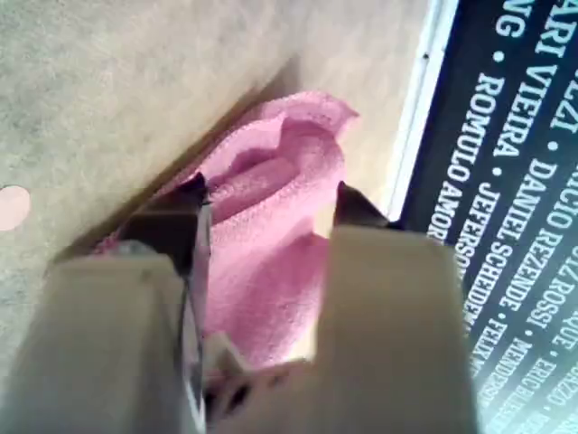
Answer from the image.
Camera distance of the spot at pixel (x=496, y=212), in m? Digits only. 0.612
Camera distance of the spot at pixel (x=481, y=237), in m? Digits only. 0.647
Does the spot at pixel (x=551, y=193) lie beyond 1.3 m of the camera? no
What is the distance between the camera and the spot at pixel (x=541, y=61), in m? Digits only. 0.474
The spot at pixel (x=455, y=85) vs the spot at pixel (x=32, y=73): is the first one nearer the camera? no
Depth estimate for the spot at pixel (x=477, y=175), please. (Unit: m) Digits only. 0.592
Estimate the distance that separates the spot at pixel (x=455, y=85) and the spot at pixel (x=481, y=237). (Unit: m) Digits only. 0.227
